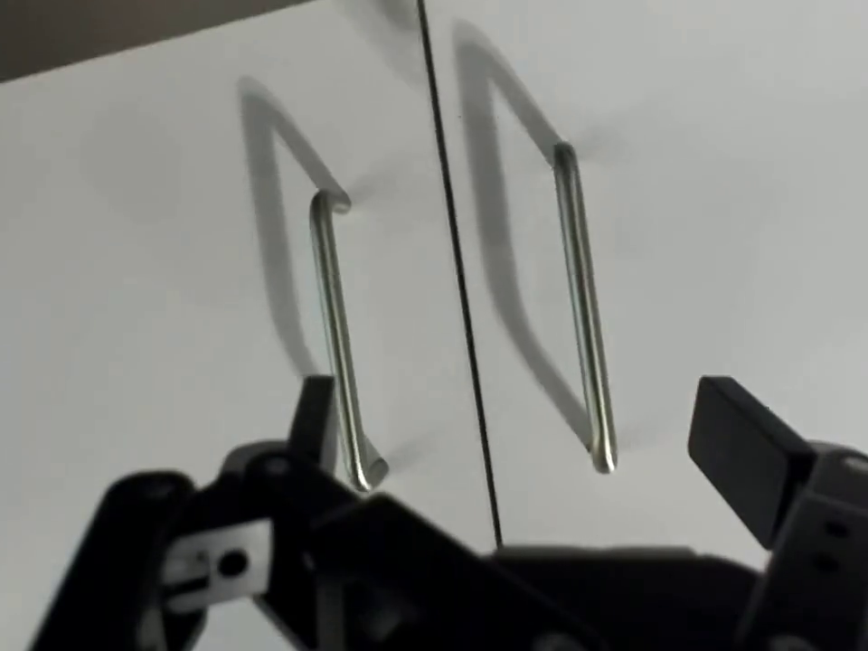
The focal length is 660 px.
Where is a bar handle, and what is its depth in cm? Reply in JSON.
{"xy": [585, 307], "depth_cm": 21.9}
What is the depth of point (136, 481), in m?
0.107
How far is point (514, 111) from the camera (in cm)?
24.5
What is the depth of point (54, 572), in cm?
28.5
